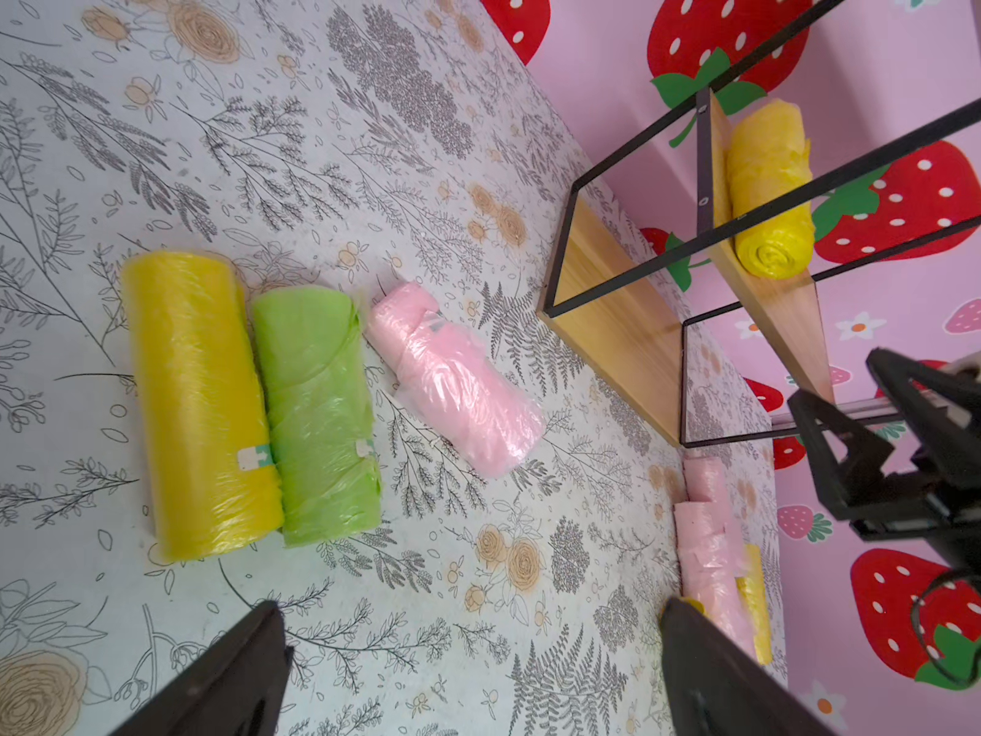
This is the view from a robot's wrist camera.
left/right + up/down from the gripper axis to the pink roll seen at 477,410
The alignment correction needed for the pink roll seen at 477,410 in the end effector's frame is 0.1 in left and 2.4 in down.
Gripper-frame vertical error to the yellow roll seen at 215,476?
The gripper's vertical error to the yellow roll seen at 215,476, expressed in its own frame, is 1.3 in down.
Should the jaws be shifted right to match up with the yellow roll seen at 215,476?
No
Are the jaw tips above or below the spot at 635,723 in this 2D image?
The jaw tips appear above the spot at 635,723 in the 2D image.
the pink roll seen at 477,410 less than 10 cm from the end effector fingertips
No
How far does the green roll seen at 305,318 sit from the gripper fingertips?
The green roll seen at 305,318 sits 7.5 in from the gripper's fingertips.
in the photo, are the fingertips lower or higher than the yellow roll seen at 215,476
In the photo, the fingertips appear lower than the yellow roll seen at 215,476.
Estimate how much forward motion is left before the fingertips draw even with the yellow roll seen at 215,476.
Only counting the approach direction, the yellow roll seen at 215,476 is forward of the fingertip plane by 3.5 in.
